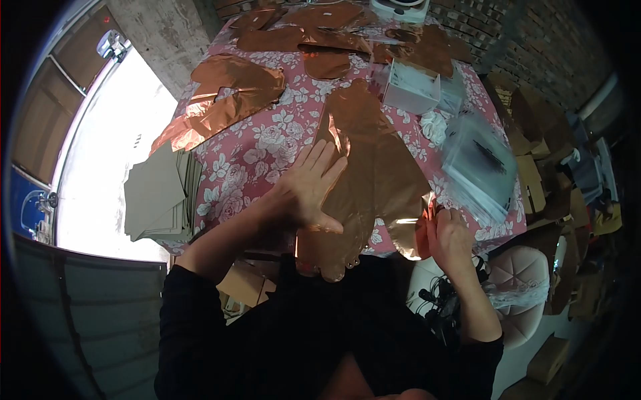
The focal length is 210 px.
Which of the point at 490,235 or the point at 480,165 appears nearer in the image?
the point at 490,235

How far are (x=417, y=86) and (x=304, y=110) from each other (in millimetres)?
259

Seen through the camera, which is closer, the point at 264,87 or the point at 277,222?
the point at 277,222

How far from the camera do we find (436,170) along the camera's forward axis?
381 mm

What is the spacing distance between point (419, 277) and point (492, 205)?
0.40 meters

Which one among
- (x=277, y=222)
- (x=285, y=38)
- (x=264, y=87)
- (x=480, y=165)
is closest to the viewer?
(x=277, y=222)

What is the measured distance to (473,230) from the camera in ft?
1.14

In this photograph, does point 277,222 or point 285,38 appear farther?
point 285,38

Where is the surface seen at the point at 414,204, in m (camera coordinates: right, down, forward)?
(0.174, 0.021, 0.366)

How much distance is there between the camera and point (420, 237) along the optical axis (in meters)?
0.35

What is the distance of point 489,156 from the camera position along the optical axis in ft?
1.26

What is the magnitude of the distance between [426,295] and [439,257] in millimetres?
448

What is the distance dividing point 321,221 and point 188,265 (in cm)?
23.5

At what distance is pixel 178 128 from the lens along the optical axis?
429 millimetres

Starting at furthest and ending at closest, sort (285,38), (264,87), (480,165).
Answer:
(285,38), (264,87), (480,165)

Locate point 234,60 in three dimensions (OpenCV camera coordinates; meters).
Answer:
(-0.281, -0.419, 0.502)

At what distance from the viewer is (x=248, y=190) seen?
384 mm

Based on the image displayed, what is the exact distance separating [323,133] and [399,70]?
8.73 inches

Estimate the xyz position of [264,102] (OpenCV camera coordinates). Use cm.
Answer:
(-14.2, -21.6, 44.0)

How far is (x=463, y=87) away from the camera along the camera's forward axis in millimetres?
452

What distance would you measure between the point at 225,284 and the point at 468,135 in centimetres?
103.2

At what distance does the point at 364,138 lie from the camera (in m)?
0.41

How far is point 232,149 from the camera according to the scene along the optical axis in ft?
1.34
